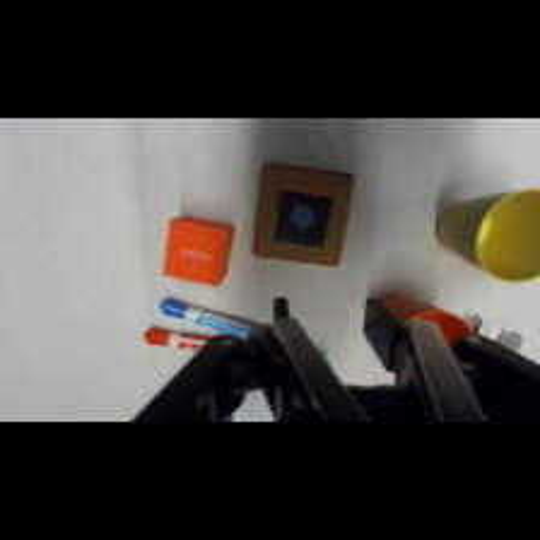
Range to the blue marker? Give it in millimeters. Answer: 338 millimetres
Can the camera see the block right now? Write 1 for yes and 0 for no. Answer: 1
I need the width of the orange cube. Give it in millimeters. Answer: 57 millimetres
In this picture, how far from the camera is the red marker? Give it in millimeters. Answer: 344 millimetres
